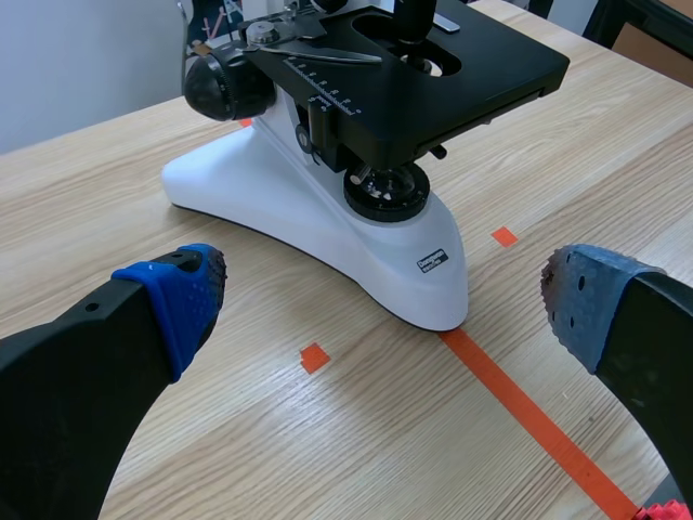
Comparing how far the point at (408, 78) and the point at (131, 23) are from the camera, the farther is the point at (131, 23).
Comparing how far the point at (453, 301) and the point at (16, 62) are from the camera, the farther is the point at (16, 62).
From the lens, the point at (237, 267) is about 37.3 centimetres away.
